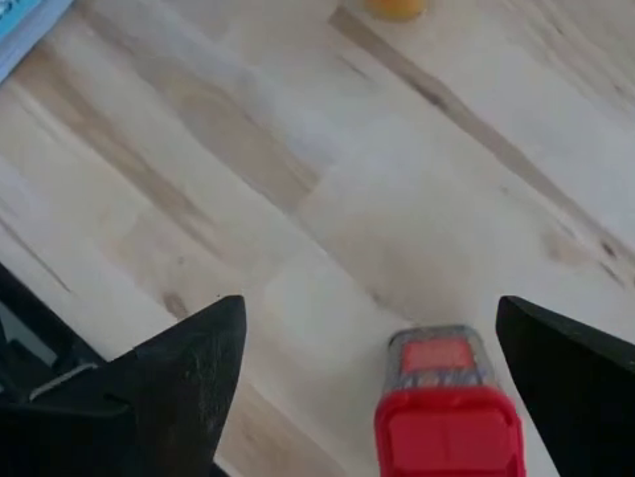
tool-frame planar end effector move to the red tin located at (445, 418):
Right: 2.6 cm; down: 4.8 cm
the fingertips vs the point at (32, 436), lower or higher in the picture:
Higher
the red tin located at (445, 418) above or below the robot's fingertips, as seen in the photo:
Below
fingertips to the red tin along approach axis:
1.5 cm
